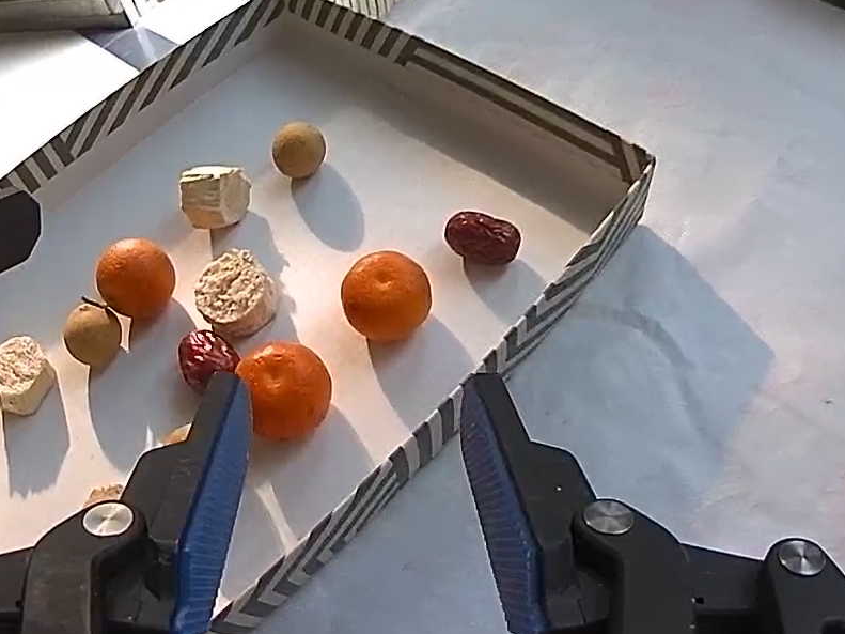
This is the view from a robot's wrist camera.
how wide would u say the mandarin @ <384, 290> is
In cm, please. I'd estimate 3.1 cm.
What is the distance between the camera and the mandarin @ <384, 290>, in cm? Its depth is about 22.3 cm.
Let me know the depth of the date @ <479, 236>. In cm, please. Somewhere near 24.1 cm.
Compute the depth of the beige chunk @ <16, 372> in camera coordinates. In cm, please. 23.8 cm or so.
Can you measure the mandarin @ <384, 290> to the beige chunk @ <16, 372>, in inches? 5.9 in
